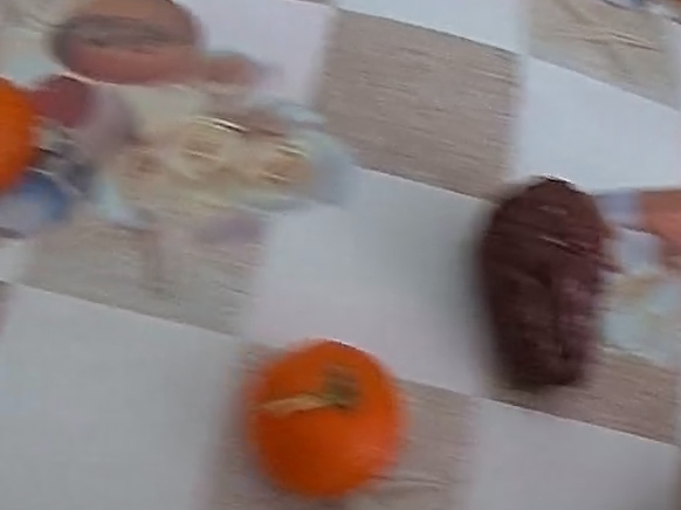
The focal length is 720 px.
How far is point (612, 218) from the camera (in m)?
0.216
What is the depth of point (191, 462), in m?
0.182
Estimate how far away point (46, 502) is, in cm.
17.4
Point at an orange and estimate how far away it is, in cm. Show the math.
Pixel: (324, 417)
Edge pixels: (250, 456), (397, 383)
Apparent size = √((397 - 250)² + (456 - 383)²) = 164 px
Physical size ≈ 3.8 cm
Depth = focal length × physical size / apparent size = 720 × 3.8 / 164 = 16.7 cm
